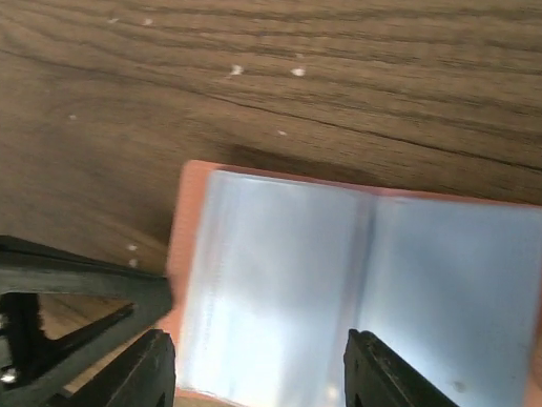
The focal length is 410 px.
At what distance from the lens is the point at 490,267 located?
144 millimetres

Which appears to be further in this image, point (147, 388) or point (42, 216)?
point (42, 216)

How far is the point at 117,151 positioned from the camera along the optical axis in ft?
0.759

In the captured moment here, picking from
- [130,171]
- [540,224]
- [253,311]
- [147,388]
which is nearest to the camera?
[147,388]

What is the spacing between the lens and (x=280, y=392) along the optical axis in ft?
0.539

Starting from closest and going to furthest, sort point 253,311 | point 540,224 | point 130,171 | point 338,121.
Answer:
1. point 540,224
2. point 253,311
3. point 338,121
4. point 130,171

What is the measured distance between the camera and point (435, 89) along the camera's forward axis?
17.6 centimetres

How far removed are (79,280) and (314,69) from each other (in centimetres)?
13.8

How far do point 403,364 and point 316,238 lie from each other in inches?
3.51

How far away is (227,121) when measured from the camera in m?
0.209

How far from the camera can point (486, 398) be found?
5.55 inches

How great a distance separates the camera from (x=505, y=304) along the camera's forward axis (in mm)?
141

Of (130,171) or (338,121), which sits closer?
(338,121)

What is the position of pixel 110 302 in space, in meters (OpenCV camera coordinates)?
(-0.089, 0.055, 0.223)

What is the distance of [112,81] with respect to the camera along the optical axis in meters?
0.238

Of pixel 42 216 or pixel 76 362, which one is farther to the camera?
pixel 42 216

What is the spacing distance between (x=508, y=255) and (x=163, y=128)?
0.171 m

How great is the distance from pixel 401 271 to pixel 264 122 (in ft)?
0.313

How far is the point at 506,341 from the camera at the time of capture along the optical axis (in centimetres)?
14.0

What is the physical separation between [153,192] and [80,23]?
4.92 inches

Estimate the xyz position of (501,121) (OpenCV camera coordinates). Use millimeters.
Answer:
(92, -33, 166)

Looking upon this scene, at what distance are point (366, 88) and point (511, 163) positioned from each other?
67mm

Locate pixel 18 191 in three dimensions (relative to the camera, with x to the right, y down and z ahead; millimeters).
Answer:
(-163, -8, 256)
